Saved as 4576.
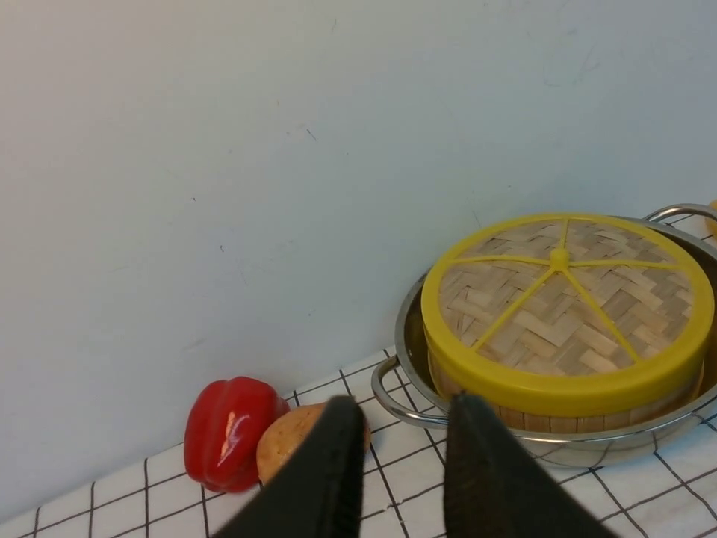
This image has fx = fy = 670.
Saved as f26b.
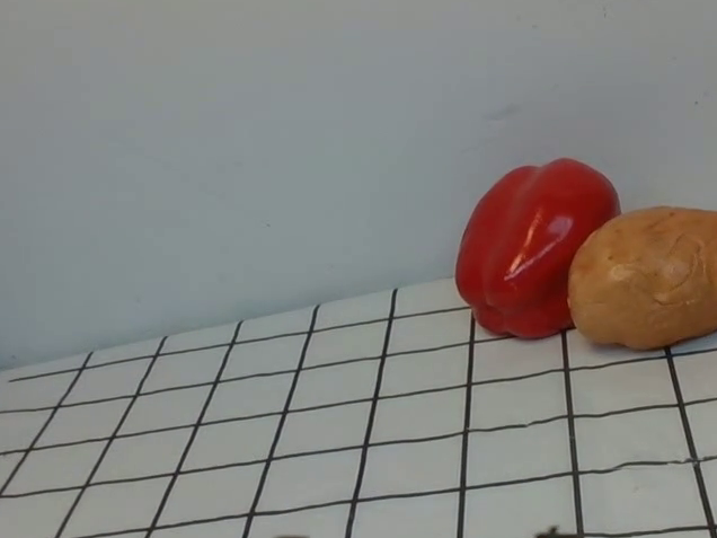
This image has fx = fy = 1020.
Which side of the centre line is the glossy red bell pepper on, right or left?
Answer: right
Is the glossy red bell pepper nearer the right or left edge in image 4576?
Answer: left
